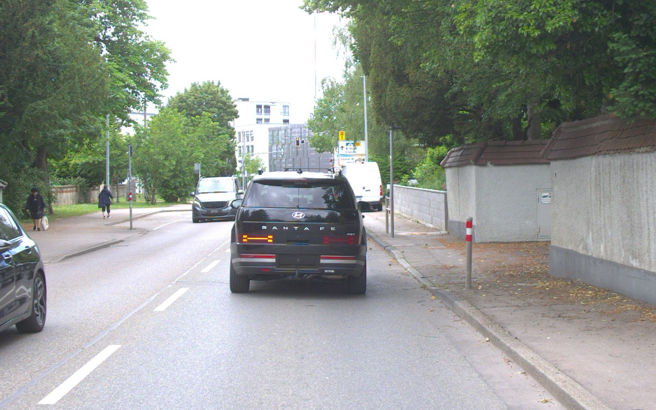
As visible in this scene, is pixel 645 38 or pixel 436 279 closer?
pixel 645 38

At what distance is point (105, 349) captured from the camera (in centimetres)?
1097

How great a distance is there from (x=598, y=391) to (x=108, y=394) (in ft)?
11.6

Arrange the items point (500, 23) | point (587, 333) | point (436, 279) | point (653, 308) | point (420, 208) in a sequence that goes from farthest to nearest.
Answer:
1. point (420, 208)
2. point (436, 279)
3. point (653, 308)
4. point (500, 23)
5. point (587, 333)

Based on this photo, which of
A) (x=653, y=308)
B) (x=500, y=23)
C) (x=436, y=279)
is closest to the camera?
(x=500, y=23)

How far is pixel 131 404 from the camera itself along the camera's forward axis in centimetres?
824

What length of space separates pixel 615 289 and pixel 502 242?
1166 cm

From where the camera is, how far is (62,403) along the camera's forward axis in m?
8.28

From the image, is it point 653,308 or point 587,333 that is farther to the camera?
point 653,308

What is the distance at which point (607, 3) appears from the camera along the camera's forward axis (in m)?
12.4

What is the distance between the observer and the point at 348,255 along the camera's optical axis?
15212mm

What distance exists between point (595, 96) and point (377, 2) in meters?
4.32

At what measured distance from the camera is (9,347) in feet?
35.0

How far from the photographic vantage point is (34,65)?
26.7 m

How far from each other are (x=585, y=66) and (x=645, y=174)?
55.7 inches

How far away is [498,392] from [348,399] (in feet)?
3.76

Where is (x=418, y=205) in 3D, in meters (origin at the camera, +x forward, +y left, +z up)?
(46.37, -3.54, -0.04)

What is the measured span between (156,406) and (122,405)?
23 cm

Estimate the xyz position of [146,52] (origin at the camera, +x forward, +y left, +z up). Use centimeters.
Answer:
(5914, 911, 761)

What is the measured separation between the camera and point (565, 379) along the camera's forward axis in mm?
8870

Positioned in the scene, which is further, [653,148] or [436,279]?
[436,279]

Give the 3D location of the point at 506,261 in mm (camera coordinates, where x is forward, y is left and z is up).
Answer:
(21933, -3315, -1042)

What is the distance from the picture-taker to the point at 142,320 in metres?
13.3
